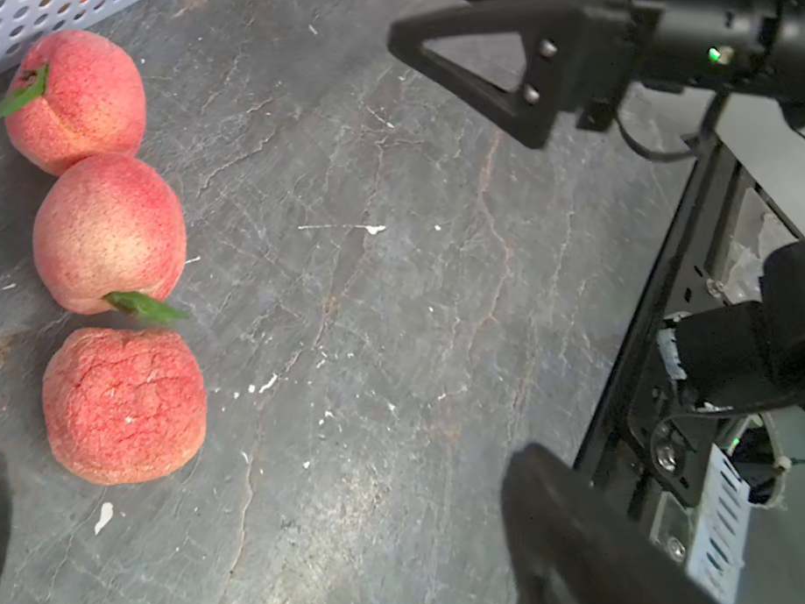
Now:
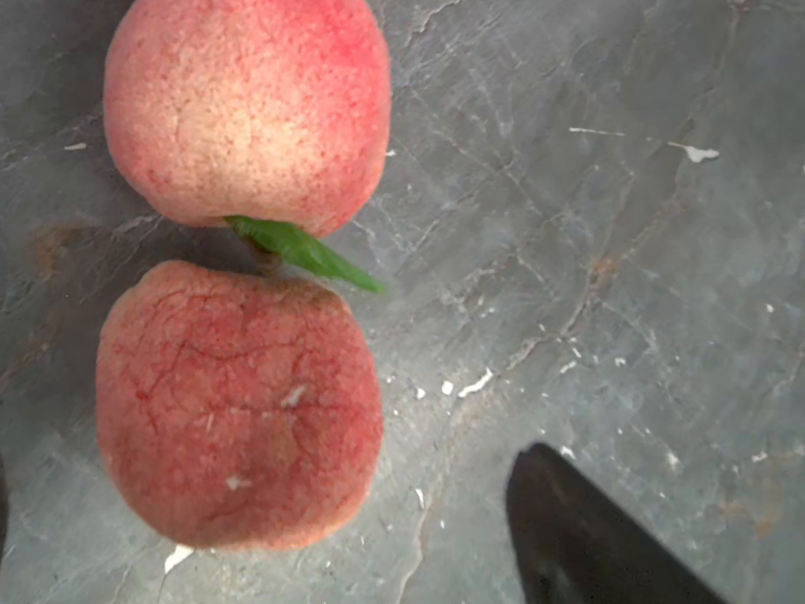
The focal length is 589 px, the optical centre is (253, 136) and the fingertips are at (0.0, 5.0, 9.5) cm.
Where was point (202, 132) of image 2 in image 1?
[92, 248]
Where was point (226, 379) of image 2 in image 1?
[117, 372]
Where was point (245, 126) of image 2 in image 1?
[111, 241]
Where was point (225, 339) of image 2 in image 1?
[114, 353]
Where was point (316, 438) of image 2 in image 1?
[167, 393]
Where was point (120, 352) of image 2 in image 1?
[59, 374]
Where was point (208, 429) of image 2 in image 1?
[112, 396]
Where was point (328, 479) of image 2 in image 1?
[177, 412]
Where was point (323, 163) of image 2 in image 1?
[150, 252]
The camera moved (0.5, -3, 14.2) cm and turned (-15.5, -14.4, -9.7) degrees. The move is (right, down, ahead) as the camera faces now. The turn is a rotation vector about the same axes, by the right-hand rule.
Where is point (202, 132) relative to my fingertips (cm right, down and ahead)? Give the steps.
Match in image 1: (92, 248)
Lens distortion: small, but non-square pixels can throw off triangulation
Depth by eye ≈ 10.9 cm
Right of the camera = (x - centre x) × depth / focal length = (202 - 253) × 10.9 / 589 = -0.9 cm
Down from the camera = (y - centre y) × depth / focal length = (132 - 136) × 10.9 / 589 = -0.1 cm
Offset = (right, down, depth) - fingertips = (-0.9, -0.1, 10.9) - (0.0, 5.0, 9.5) = (-0.9, -5.1, 1.4) cm
If I closed now, would that point be between the fingertips? no
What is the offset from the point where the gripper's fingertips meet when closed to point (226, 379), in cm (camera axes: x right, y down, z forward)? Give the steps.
Match in image 1: (117, 372)
Lens distortion: small
Without the rotation = (117, 372) rotated by (15.5, 14.4, 9.7) degrees = (250, 186)
Disparity in y = 186 - 379 = -193 px
Pixels from centre = 186 - 136 = 50 px
Depth = (focal length × move down - pixels from centre × move ahead) / disparity = (589 × (-3) - 50 × 14.2) / (-193) = (-1767 - 710) / (-193) = -2477 / (-193) = 12.8 cm
Right of the camera ≈ -0.6 cm
Down from the camera ≈ 4.9 cm
Offset = (right, down, depth) - fingertips = (-0.6, 4.9, 12.8) - (0.0, 5.0, 9.5) = (-0.6, -0.1, 3.3) cm
If I closed now, would that point be between the fingertips? no
